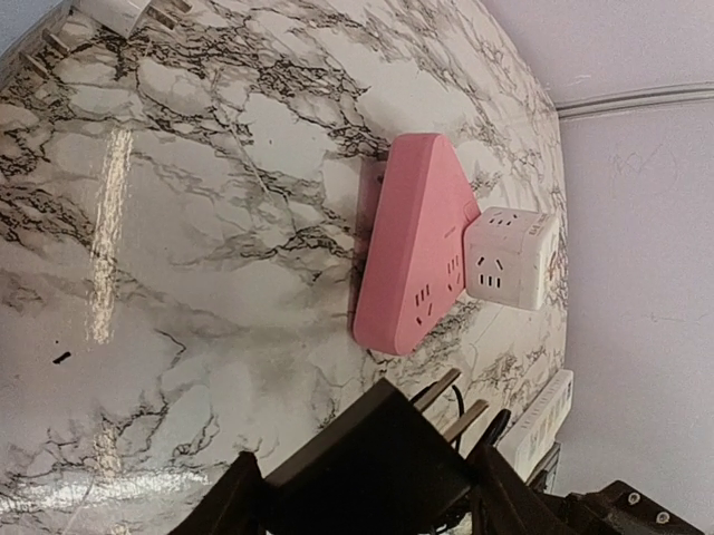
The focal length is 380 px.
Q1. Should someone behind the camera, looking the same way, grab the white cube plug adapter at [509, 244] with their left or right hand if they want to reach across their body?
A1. Left

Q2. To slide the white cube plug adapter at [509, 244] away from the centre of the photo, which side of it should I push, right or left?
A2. Left

